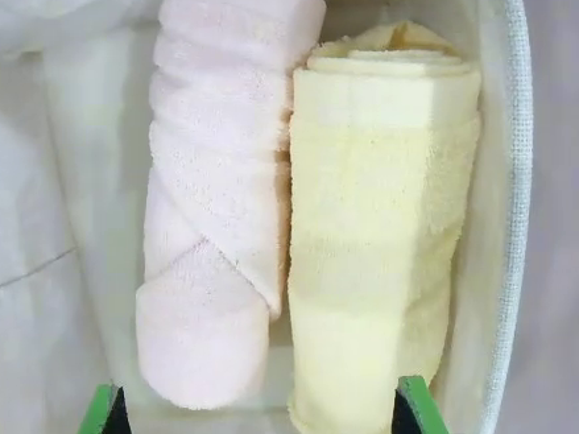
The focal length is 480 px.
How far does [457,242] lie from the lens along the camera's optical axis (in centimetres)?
20.0

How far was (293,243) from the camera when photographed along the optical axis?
0.217 m

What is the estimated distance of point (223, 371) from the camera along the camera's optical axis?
8.75 inches

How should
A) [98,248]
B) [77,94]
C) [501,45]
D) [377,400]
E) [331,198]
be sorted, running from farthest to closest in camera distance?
[98,248]
[77,94]
[377,400]
[331,198]
[501,45]

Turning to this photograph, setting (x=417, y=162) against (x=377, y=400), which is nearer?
(x=417, y=162)

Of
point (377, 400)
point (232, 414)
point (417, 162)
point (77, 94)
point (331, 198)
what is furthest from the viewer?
point (232, 414)

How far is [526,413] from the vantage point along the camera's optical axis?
1.081 ft

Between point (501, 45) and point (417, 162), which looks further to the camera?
point (417, 162)

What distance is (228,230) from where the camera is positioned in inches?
8.13

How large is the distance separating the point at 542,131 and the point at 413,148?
0.147 m

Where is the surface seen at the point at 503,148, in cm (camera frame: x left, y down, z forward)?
(-6.8, -2.3, 14.2)

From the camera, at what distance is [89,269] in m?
0.275

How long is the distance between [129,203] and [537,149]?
251mm

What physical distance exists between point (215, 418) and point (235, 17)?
25.1 centimetres

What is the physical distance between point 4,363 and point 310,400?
158 millimetres

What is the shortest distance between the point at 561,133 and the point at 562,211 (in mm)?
52

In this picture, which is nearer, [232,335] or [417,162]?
[417,162]

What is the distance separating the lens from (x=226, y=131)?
19.4 centimetres

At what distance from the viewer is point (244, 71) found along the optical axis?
0.189 metres

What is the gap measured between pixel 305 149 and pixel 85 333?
18.0cm

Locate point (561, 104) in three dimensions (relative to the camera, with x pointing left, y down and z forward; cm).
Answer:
(-17.2, -7.3, 26.4)

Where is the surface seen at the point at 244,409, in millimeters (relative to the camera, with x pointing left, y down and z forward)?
(30, 132, 309)

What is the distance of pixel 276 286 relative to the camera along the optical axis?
0.225 m
